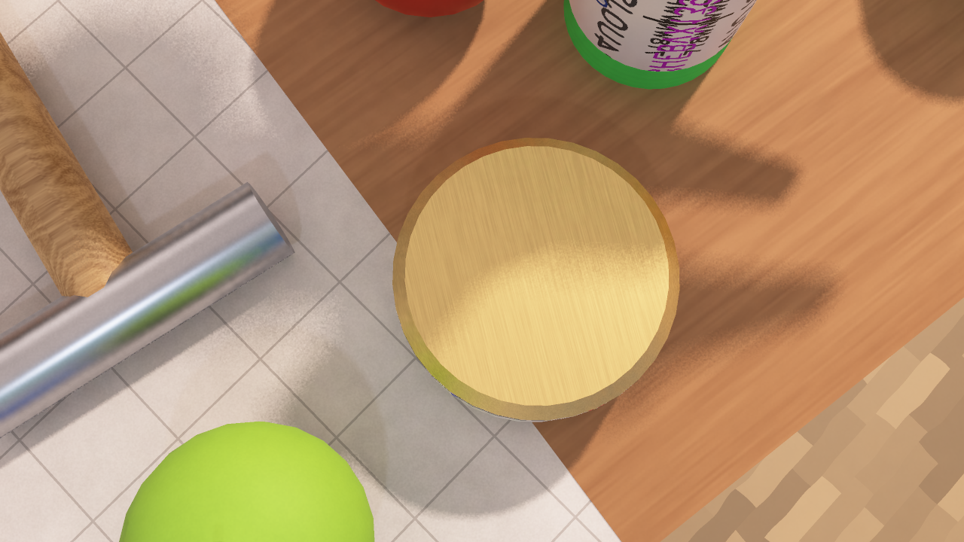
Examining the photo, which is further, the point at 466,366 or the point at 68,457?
the point at 68,457

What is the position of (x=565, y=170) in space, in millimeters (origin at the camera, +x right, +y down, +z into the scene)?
(25, -30, 261)

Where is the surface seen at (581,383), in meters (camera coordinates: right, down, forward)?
(0.028, 0.032, 0.249)

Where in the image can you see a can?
(535,279)

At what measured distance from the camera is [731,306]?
0.289m

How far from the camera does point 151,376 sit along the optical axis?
0.284 m

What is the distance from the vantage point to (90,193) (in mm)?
278

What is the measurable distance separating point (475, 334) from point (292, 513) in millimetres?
70

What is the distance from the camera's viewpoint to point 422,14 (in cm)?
28.5

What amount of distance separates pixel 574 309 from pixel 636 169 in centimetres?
6.8

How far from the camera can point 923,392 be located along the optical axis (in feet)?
2.973

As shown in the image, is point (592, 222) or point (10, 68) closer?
point (592, 222)

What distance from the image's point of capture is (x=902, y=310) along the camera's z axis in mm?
289

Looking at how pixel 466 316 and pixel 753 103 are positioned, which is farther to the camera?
pixel 753 103

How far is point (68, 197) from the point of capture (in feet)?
0.889

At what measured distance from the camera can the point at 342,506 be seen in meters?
0.231

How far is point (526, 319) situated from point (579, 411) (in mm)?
30

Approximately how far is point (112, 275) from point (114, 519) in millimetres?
78
